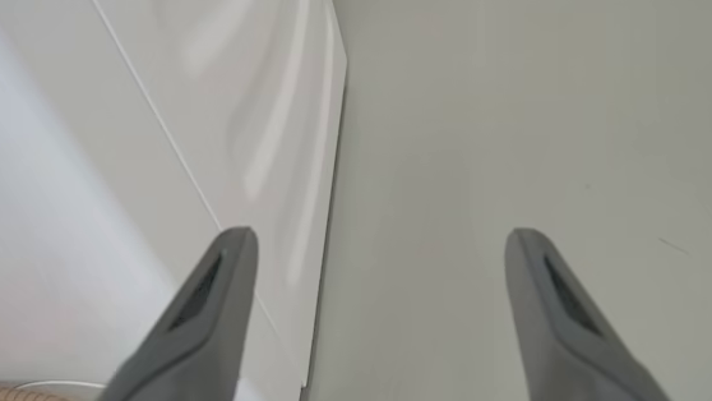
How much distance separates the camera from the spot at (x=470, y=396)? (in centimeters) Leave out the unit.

46.7

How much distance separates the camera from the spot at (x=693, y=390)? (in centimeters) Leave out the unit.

43.4

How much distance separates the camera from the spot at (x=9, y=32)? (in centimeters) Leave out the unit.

19.6

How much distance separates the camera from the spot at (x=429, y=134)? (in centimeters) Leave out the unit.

67.1

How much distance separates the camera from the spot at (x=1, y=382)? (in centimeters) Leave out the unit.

38.5

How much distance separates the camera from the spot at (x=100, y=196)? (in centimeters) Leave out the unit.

24.5

